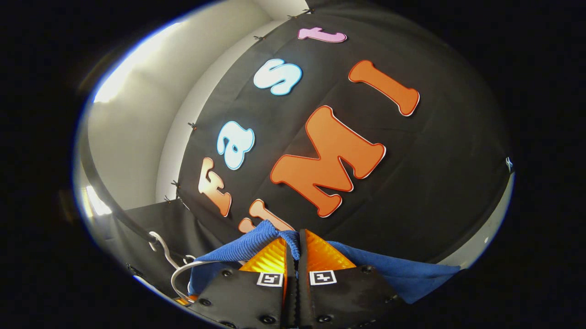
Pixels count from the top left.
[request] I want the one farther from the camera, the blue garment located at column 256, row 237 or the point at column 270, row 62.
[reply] the point at column 270, row 62
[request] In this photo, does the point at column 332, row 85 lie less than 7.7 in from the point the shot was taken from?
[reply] nope
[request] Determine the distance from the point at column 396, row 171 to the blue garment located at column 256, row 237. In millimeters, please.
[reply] 495 mm
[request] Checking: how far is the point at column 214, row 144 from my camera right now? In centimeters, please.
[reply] 72.2 cm
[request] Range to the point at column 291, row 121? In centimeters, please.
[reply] 53.3 cm
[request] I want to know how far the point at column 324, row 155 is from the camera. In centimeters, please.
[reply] 49.8 cm
